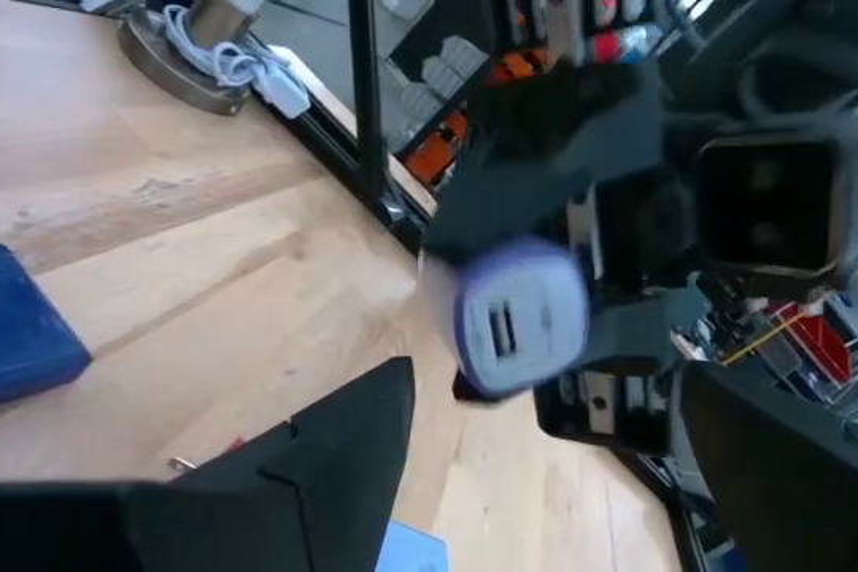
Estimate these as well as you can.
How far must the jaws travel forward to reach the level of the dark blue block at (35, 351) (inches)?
about 2.9 inches
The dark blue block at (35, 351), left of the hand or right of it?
left
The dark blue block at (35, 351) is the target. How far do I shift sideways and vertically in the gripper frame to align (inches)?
left by 7.2 inches, down by 1.3 inches
